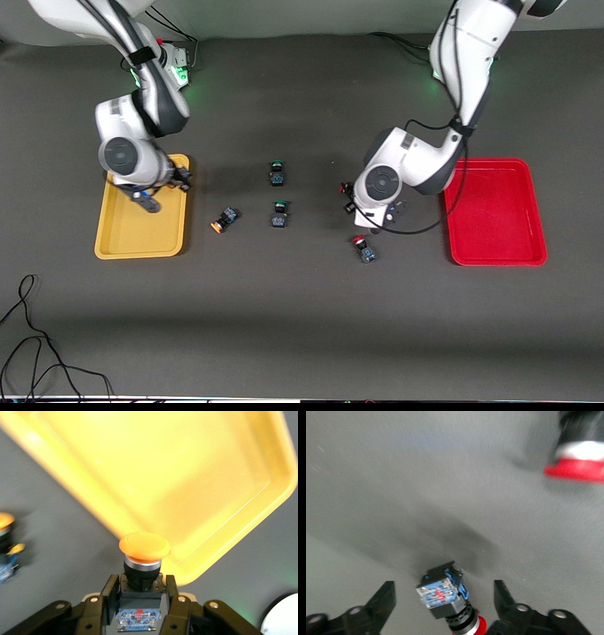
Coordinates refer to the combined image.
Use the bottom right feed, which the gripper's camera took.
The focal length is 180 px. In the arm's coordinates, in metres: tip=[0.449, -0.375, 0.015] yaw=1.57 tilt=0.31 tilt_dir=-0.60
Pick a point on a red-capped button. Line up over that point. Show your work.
Red-capped button: at (442, 591)
Going straight down, the gripper lands at: (445, 593)
Gap right in the image ≈ 0.000 m
Gap up in the image ≈ 0.008 m
Image right, in the arm's axes = (cos(yaw), sin(yaw)) = (cos(1.57), sin(1.57)) = (0.001, 1.000)
Image up, in the arm's axes = (-sin(yaw), cos(yaw)) = (-1.000, 0.001)
Move = gap right · image right + gap up · image up = 0.000 · (0.001, 1.000) + 0.008 · (-1.000, 0.001) = (-0.008, 0.000) m
New position = tip + move = (0.449, -0.375) + (-0.008, 0.000) = (0.441, -0.375) m
Distance to move = √((-0.008)² + 0.000²) = 0.008 m
Lined up before the move (within 0.02 m)? 0.008 < 0.02, so yes
